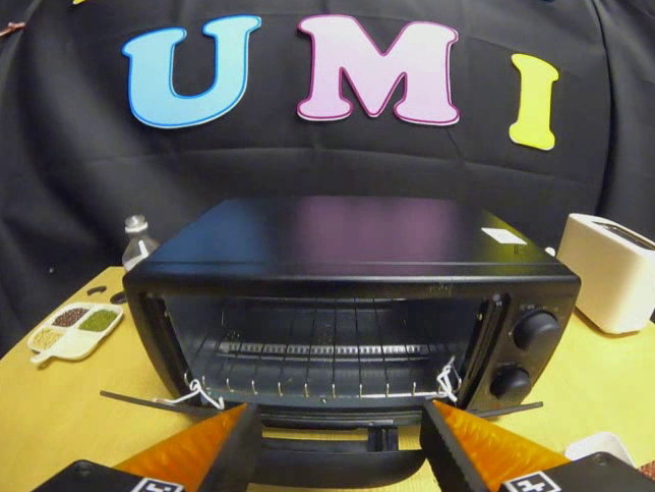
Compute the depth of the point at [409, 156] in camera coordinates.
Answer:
71.2 cm.
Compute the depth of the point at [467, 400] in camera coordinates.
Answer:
24.5 cm.
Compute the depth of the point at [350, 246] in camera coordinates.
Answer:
24.1 cm.
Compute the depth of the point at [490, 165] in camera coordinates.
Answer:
73.0 cm.
